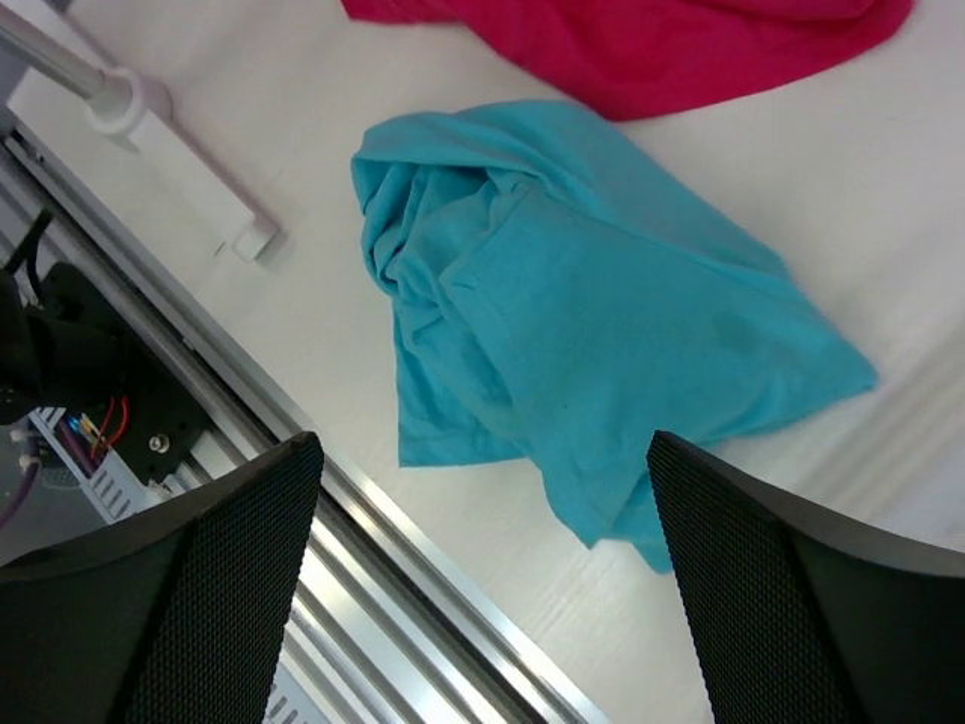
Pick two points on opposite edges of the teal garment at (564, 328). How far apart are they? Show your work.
Physical size ≈ 20.4 cm
Edges: (458, 464), (679, 183)
Apparent size = sqrt((679 - 458)^2 + (464 - 183)^2) = 357 px
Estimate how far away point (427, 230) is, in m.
0.30
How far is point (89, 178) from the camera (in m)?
0.48
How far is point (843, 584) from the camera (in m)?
0.07
